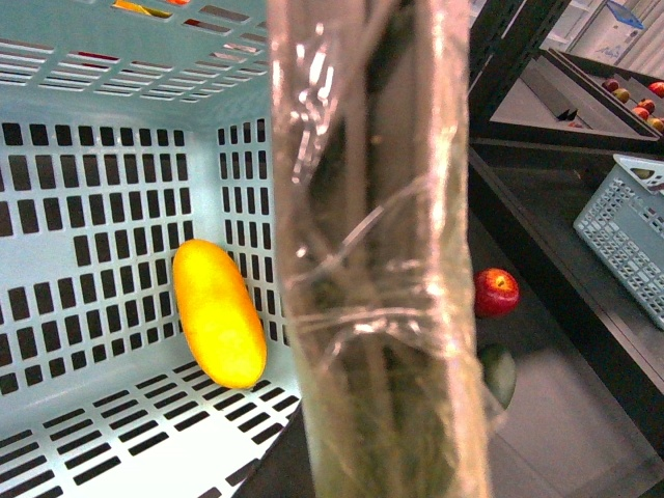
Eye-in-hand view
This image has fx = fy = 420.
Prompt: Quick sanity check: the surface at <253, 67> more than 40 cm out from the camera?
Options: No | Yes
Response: No

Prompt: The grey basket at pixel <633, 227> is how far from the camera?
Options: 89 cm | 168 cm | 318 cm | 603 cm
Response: 89 cm

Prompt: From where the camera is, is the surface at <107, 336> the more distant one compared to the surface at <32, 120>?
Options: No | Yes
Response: Yes

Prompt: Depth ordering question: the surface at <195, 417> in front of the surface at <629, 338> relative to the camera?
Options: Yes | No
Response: Yes

